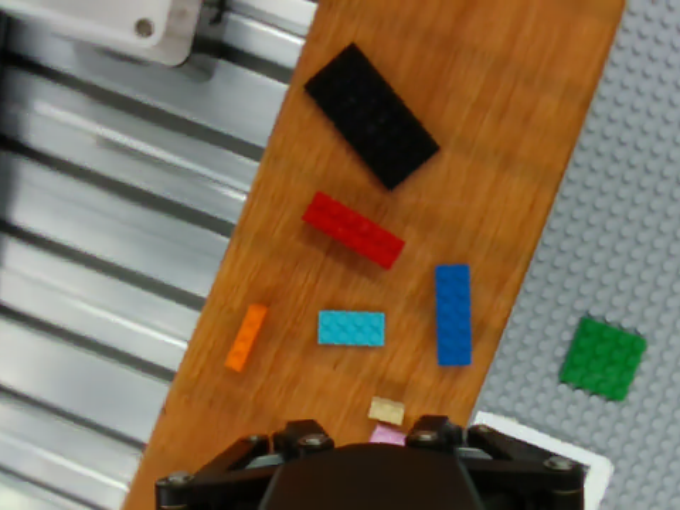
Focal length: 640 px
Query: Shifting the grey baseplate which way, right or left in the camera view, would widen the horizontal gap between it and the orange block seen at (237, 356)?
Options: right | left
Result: right
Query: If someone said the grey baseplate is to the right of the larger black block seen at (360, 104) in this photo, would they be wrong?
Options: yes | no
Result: no
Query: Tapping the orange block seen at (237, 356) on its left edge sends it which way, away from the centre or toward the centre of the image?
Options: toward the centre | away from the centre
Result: toward the centre
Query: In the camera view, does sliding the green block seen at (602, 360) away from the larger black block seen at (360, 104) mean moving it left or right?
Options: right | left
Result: right
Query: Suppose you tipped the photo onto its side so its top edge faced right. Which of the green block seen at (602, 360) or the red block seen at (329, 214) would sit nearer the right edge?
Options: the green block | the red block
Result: the red block
